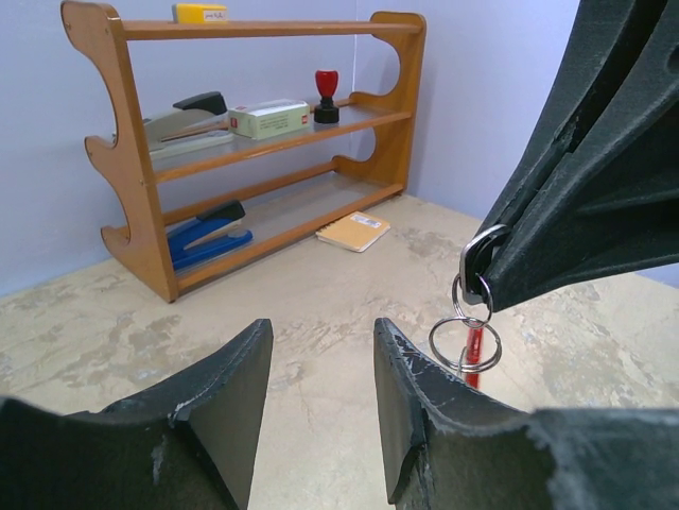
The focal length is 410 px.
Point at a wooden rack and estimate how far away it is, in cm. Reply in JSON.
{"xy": [98, 32], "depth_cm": 35.8}
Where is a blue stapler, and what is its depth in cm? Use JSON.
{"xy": [206, 223], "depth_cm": 56.5}
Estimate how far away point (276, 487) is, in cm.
31.3
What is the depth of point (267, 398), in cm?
38.4
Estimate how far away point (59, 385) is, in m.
0.39
